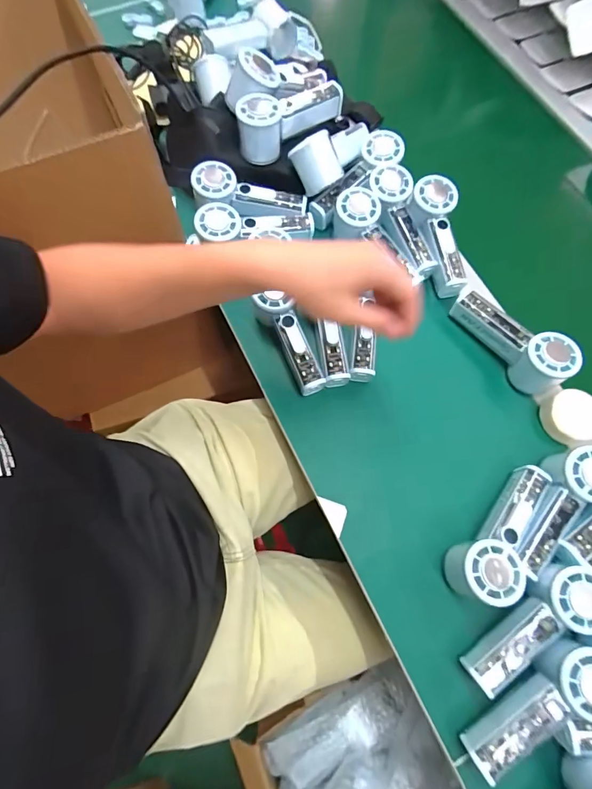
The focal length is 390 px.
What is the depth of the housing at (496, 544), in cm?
40.8
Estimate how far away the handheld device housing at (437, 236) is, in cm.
51.2
